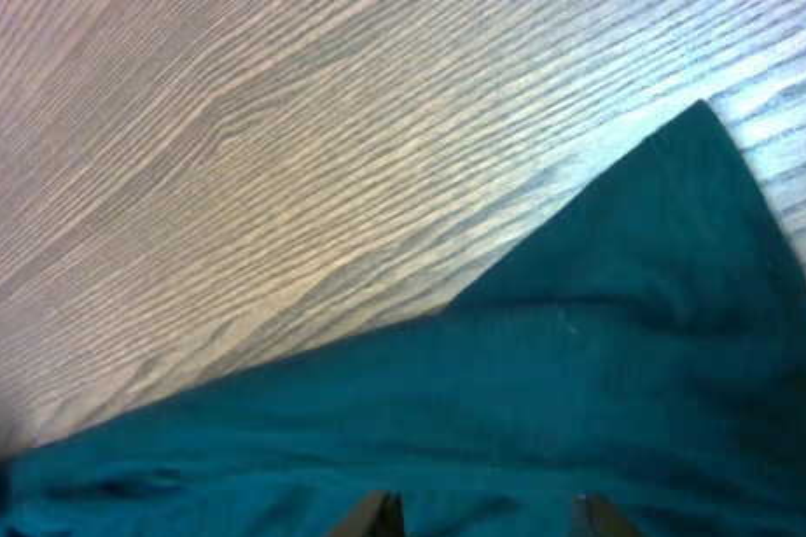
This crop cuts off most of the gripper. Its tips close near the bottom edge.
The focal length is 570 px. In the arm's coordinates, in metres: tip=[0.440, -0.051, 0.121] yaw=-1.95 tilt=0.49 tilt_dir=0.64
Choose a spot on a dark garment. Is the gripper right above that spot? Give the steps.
Dark garment: pixel (614, 375)
Where the gripper would land: (622, 356)
Gap right in the image: about -0.002 m
Gap up in the image: about -0.008 m
Image right, in the arm's axes = (cos(yaw), sin(yaw)) = (cos(-1.95), sin(-1.95)) = (-0.370, -0.929)
Image up, in the arm's axes = (-sin(yaw), cos(yaw)) = (0.929, -0.370)
Move = gap right * image right + gap up * image up = -0.002 * (-0.370, -0.929) + (-0.008) * (0.929, -0.370) = (-0.007, 0.005) m
Target = tip + move = (0.440, -0.051) + (-0.007, 0.005) = (0.433, -0.046) m
Length of the move = sqrt((-0.007)^2 + 0.005^2) = 0.009 m
Lined up (within 0.02 m)? 0.009 < 0.02, so yes
